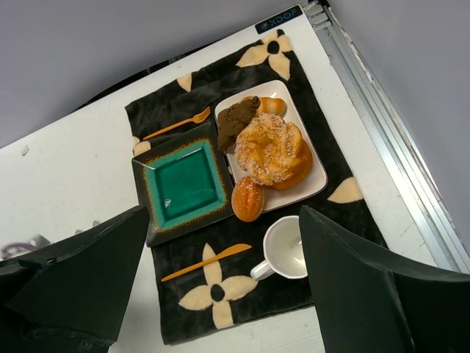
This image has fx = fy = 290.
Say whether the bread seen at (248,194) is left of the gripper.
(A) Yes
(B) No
(B)

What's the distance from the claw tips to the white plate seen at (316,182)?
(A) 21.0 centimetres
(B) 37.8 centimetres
(B)

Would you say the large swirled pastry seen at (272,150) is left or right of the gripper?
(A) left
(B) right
(B)

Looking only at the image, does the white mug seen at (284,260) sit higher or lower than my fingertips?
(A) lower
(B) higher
(A)

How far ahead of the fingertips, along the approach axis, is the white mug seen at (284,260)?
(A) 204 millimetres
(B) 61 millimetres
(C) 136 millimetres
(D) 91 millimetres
(D)

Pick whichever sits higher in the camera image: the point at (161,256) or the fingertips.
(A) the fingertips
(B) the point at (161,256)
(A)

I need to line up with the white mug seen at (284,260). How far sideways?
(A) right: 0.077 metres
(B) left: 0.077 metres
(A)

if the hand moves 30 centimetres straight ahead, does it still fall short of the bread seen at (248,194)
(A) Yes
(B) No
(B)

